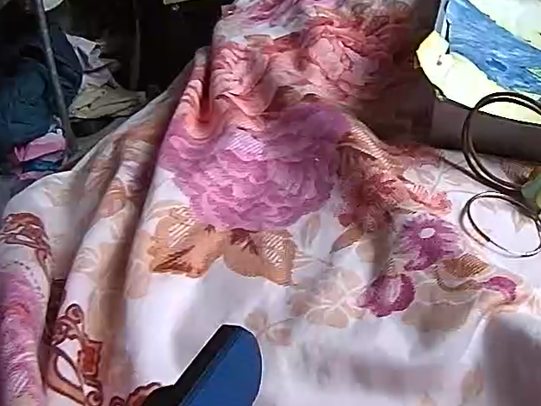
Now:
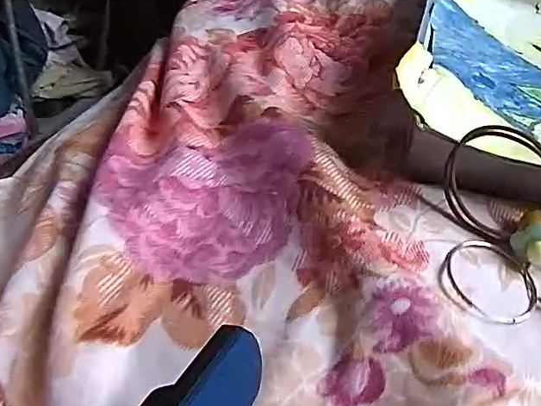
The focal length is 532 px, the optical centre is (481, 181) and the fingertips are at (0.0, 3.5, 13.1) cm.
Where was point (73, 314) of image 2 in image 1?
[148, 251]
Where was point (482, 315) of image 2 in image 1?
[499, 249]
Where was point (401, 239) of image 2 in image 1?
[427, 190]
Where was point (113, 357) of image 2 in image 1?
[182, 285]
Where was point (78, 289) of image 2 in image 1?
[152, 232]
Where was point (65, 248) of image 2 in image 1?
[134, 209]
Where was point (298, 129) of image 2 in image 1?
[334, 109]
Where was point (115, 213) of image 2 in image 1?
[179, 177]
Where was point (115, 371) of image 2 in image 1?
[183, 296]
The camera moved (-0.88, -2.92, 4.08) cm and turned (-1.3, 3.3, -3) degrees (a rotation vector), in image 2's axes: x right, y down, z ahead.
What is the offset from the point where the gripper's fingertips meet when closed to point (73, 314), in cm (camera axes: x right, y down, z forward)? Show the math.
Match in image 1: (148, 251)
Lens distortion: too large to triangulate
Depth by eye ≈ 14.4 cm
Right of the camera ≈ -14.6 cm
Down from the camera ≈ 4.7 cm
Offset = (right, down, depth) − fingertips = (-14.6, 4.7, 14.4) − (0.0, 3.5, 13.1) = (-14.6, 1.2, 1.3) cm
Between the fingers? no
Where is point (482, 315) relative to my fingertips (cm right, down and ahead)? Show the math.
Match in image 1: (499, 249)
Lens distortion: small
Corrected for the turn = (499, 249) rotated by (1.3, -3.3, 3) degrees = (465, 237)
Disparity in y = 237 − 315 = -78 px
Pixels from centre = 237 − 181 = 56 px
Depth = (focal length × move down − pixels from centre × move ahead) ÷ disparity = (532 × (-2.92) − 56 × 4.08) ÷ (-78) = (-1553.44 − 228.48) ÷ (-78) = -1781.92 ÷ (-78) = 22.8 cm
Right of the camera ≈ 0.0 cm
Down from the camera ≈ 5.9 cm
Offset = (right, down, depth) − fingertips = (0.0, 5.9, 22.8) − (0.0, 3.5, 13.1) = (0.0, 2.4, 9.7) cm
Between the fingers? no
